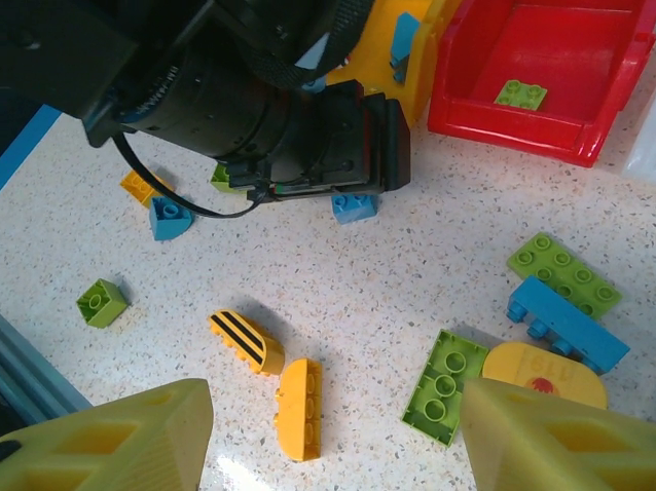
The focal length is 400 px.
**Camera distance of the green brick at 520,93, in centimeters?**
The depth is 31.0 centimeters.

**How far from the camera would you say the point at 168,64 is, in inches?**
5.5 inches, roughly.

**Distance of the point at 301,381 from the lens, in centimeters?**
Depth: 26.5 centimeters.

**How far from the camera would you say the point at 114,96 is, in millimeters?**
Its depth is about 140 millimeters.

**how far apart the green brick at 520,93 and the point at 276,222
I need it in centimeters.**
22.5 centimeters or so.

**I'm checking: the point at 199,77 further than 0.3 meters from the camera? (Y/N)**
N

